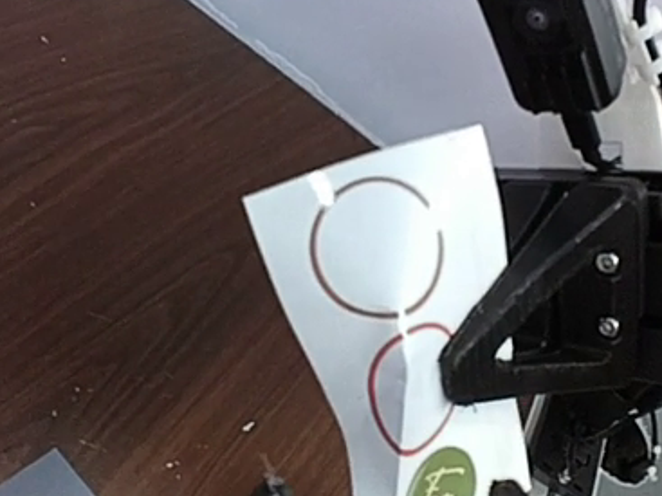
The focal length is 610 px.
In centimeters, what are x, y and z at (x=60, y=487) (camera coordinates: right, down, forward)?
(-15.3, 13.6, 30.4)

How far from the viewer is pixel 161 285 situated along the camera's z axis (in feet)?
1.399

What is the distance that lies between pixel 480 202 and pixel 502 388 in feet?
0.161

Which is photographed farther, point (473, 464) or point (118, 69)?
point (118, 69)

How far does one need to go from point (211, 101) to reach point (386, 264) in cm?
48.9

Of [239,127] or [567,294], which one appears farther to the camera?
[239,127]

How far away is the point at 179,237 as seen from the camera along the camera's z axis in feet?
1.513

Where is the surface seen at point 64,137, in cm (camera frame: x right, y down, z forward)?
(-22.3, -8.7, 46.8)

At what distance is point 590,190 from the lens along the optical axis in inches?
6.63

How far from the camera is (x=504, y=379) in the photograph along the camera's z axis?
0.152 meters

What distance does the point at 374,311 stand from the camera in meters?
0.136

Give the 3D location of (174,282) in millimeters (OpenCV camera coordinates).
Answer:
(-114, 26, 432)

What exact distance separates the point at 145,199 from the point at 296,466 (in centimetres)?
23.5

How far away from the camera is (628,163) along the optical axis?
0.188 m

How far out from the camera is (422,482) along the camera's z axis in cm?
14.4

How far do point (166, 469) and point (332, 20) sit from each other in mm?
532

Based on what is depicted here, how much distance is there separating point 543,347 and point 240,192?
0.380m

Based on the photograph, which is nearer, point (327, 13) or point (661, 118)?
point (661, 118)

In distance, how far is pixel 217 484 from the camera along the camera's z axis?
0.351 m

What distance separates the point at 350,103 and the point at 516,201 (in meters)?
0.563

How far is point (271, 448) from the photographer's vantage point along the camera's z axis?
1.260ft

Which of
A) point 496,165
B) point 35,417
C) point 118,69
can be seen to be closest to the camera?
point 35,417

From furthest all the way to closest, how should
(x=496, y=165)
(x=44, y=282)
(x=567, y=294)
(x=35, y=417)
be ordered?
(x=496, y=165), (x=44, y=282), (x=35, y=417), (x=567, y=294)
